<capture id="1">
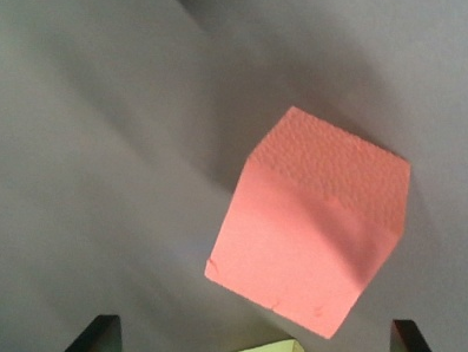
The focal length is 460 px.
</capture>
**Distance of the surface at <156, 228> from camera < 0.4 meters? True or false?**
True.

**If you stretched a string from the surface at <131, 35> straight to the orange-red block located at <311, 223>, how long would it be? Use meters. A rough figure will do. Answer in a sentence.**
The surface at <131, 35> and the orange-red block located at <311, 223> are 0.13 meters apart.

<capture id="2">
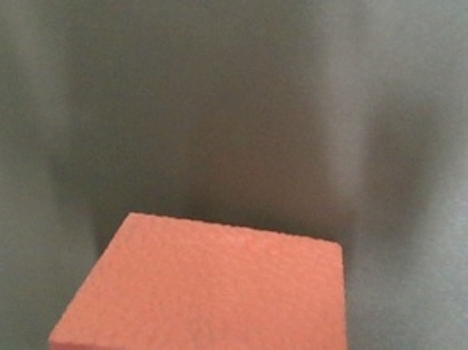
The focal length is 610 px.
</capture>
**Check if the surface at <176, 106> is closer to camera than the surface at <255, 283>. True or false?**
False.

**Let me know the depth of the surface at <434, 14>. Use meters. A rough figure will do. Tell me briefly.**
The surface at <434, 14> is at a depth of 0.14 meters.

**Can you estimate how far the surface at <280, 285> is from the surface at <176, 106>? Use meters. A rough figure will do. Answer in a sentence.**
From the surface at <176, 106> to the surface at <280, 285> it is 0.06 meters.

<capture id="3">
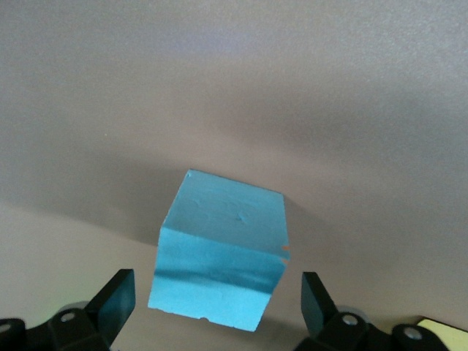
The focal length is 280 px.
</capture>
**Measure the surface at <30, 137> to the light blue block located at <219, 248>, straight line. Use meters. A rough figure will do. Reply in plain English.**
Straight-line distance, the surface at <30, 137> to the light blue block located at <219, 248>: 0.14 meters.

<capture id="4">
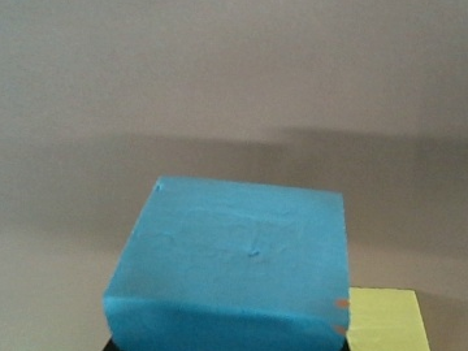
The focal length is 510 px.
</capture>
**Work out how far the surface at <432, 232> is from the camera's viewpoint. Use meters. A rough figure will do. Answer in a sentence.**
The distance between the lens and the surface at <432, 232> is 0.24 meters.

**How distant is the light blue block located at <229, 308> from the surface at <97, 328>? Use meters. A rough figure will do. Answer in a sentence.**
Going straight from the surface at <97, 328> to the light blue block located at <229, 308> covers 0.21 meters.

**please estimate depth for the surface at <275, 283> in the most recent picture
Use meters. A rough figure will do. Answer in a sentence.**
The z-distance from the camera to the surface at <275, 283> in the most recent picture is 0.13 meters.

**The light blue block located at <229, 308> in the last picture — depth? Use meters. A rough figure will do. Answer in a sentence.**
The distance between the lens and the light blue block located at <229, 308> in the last picture is 0.12 meters.

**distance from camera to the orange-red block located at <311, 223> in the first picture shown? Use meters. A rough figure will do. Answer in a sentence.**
The orange-red block located at <311, 223> in the first picture shown is at a depth of 0.16 meters.

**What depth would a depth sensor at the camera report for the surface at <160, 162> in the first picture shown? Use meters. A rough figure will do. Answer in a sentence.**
The surface at <160, 162> in the first picture shown is at a depth of 0.25 meters.

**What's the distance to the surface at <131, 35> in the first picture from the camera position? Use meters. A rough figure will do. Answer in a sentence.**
The surface at <131, 35> in the first picture lies at roughly 0.22 meters from the camera.

